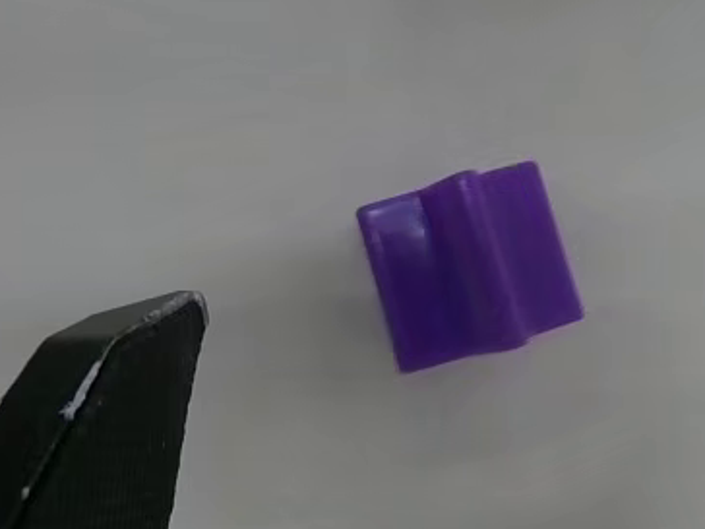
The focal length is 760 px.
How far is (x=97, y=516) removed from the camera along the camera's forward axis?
6.8cm

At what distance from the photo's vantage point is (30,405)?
0.219 ft

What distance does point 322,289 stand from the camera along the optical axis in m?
0.136

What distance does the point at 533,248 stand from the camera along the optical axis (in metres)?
0.120

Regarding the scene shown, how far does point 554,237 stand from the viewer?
4.77 inches

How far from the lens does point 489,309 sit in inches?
4.57

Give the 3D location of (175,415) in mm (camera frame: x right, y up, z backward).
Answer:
(-21, -18, -92)

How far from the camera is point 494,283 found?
0.379 ft

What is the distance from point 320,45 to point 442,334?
62mm

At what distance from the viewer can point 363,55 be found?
14.5 cm

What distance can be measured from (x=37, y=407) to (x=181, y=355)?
2.9cm

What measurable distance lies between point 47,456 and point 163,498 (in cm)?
2.7

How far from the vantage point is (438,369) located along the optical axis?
13.1cm

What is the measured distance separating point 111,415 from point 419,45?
0.100m

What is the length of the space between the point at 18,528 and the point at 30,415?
0.011 meters

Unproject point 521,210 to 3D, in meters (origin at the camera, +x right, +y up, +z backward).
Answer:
(0.027, 0.009, -0.120)

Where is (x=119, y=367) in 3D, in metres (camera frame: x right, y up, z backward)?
(-0.022, -0.010, -0.074)
